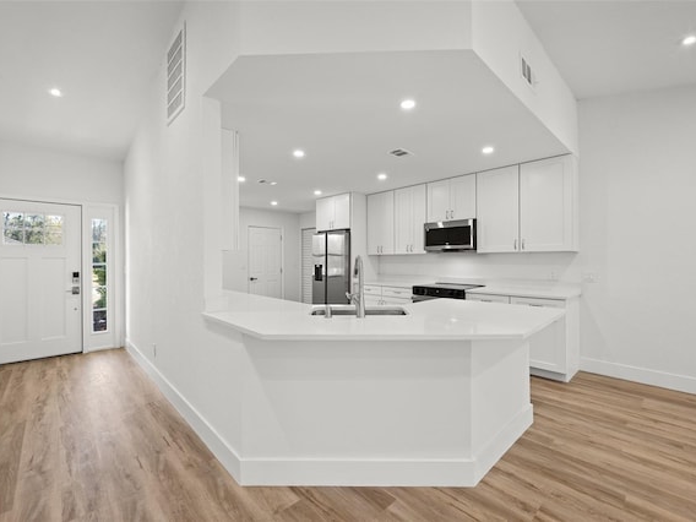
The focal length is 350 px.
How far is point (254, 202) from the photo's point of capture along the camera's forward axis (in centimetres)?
657

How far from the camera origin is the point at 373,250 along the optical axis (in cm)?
567

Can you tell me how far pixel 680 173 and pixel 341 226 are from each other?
4.05 metres

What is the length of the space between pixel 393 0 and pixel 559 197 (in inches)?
109

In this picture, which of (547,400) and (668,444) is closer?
(668,444)

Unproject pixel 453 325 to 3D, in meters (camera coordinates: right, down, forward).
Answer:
(0.56, 0.34, 1.81)

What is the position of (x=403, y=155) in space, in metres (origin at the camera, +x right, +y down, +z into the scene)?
(0.58, -1.11, 3.61)

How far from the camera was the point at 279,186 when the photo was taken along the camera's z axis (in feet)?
16.9

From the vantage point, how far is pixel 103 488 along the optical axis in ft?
6.11

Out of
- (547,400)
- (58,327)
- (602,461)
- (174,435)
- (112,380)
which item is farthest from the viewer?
(58,327)

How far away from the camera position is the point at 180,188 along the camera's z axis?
8.62 feet

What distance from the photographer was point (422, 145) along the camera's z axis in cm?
328

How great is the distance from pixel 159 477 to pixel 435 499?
149 centimetres

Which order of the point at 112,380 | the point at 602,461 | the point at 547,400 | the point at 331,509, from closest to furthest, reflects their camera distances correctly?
the point at 331,509, the point at 602,461, the point at 547,400, the point at 112,380

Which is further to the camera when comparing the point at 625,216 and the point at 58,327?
the point at 58,327

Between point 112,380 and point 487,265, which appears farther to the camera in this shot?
point 487,265

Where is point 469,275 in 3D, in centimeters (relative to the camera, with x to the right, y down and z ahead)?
(165, 19, 467)

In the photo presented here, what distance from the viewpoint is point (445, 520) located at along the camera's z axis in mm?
1572

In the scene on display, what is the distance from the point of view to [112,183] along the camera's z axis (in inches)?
193

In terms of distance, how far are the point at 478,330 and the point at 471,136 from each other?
2.00 meters

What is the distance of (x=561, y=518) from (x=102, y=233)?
5.66 metres

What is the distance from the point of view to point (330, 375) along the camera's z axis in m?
1.83

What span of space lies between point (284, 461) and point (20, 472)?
1.55 metres
